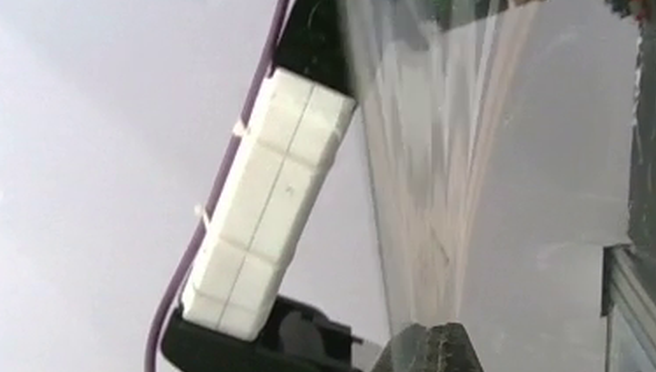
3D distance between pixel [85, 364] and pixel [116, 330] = 6.2 centimetres.
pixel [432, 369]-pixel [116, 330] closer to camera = Pixel [432, 369].
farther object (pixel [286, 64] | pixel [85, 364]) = Pixel [85, 364].
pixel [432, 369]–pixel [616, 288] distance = 81.2 centimetres.
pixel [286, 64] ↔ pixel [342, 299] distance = 47.0 centimetres.
